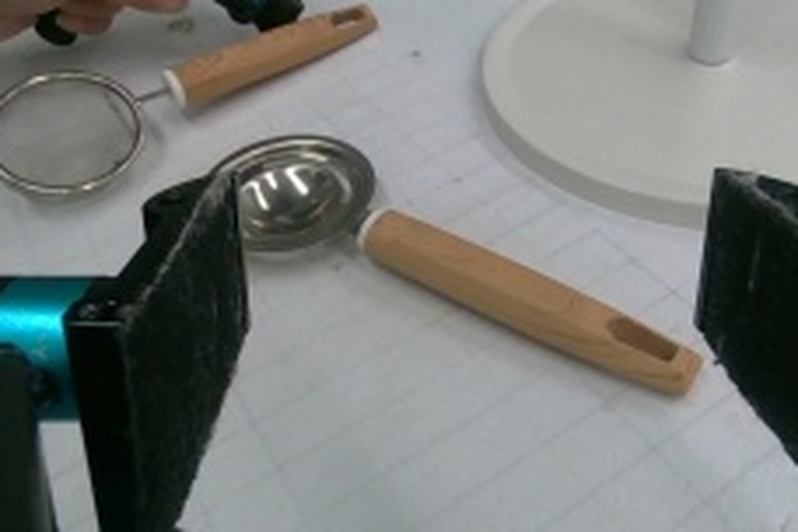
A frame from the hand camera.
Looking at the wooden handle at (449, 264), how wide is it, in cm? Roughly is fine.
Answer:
About 2 centimeters across.
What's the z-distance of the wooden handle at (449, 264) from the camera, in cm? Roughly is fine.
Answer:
26 centimeters from the camera.
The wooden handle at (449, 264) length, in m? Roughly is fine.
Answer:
My estimate is 0.12 meters.
